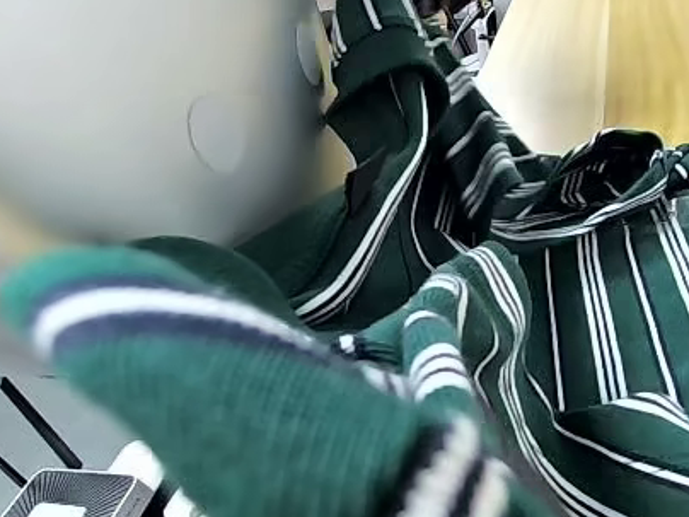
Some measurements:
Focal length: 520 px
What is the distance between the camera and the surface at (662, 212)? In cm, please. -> ~22.0 cm
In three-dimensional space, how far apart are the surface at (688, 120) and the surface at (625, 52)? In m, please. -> ~0.122 m
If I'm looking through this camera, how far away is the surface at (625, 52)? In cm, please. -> ~39.2 cm
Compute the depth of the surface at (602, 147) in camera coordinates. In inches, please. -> ~9.1 in
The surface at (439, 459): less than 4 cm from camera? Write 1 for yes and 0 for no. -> 0
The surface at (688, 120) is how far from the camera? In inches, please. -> ~11.7 in
